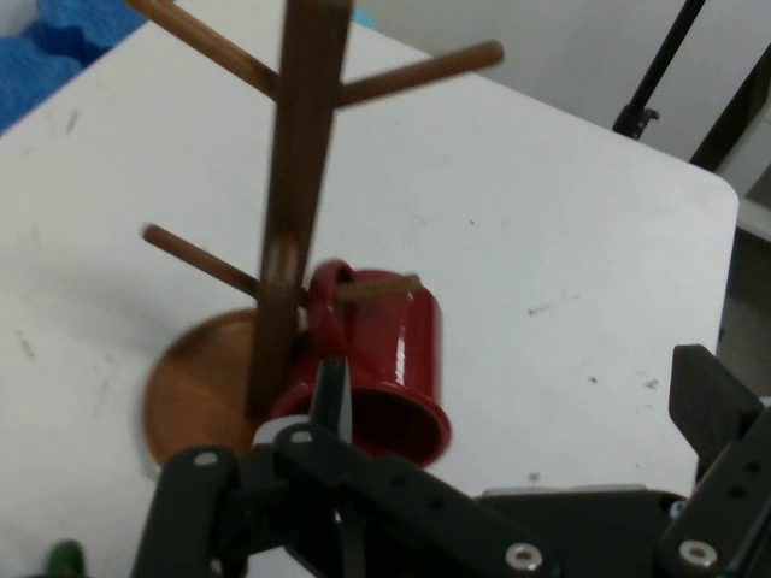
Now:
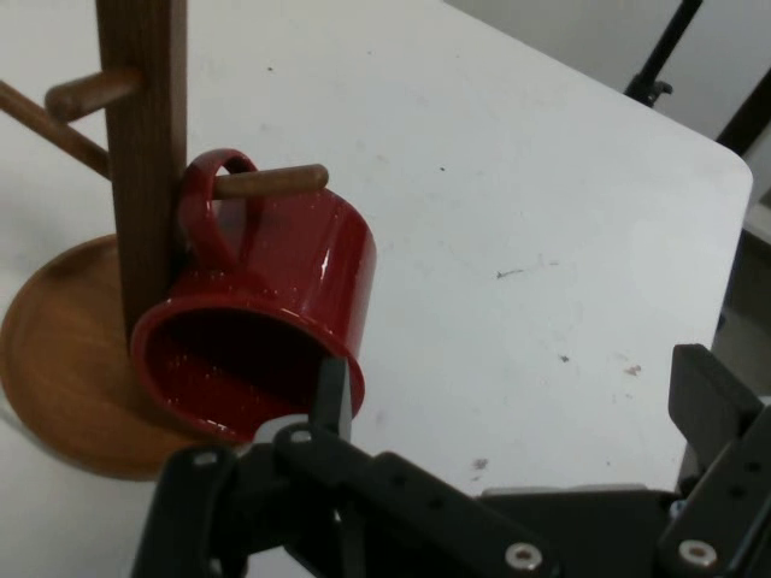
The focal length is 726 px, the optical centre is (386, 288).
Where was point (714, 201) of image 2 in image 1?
[707, 225]
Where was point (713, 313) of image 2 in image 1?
[714, 326]
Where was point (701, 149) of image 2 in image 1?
[691, 177]
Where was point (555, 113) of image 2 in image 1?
[561, 158]
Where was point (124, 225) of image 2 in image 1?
[263, 328]
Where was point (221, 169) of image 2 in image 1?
[334, 279]
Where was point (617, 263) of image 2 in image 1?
[628, 290]
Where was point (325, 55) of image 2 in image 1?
[358, 127]
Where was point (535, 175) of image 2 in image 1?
[550, 217]
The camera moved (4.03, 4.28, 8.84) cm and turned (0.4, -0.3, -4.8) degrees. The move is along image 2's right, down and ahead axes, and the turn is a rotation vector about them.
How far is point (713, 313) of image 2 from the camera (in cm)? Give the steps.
Match in image 1: (714, 326)
Lens distortion: small
With the camera's turn undone = (714, 326) rotated by (-0.4, 0.3, 4.8) degrees = (714, 359)
Parallax in y = 359 - 313 = 46 px
Pixels from centre = 359 - 288 = 71 px
Depth = (focal length * move down - pixels from centre * move ahead) / parallax = (726 * 4.28 - 71 * 8.84) / 46 = (3107.28 - 627.64) / 46 = 2479.64 / 46 = 53.9 cm
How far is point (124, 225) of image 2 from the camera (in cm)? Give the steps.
Match in image 1: (263, 328)
Lens distortion: small
With the camera's turn undone = (263, 328) rotated by (-0.4, 0.3, 4.8) degrees = (264, 323)
Parallax in x = 264 - 124 = 140 px
Pixels from centre = 264 - 386 = -122 px
Depth = (focal length * move right - pixels from centre * move ahead) / parallax = (726 * 4.03 - (-122) * 8.84) / 140 = (2925.78 - (-1078.48)) / 140 = 4004.26 / 140 = 28.6 cm
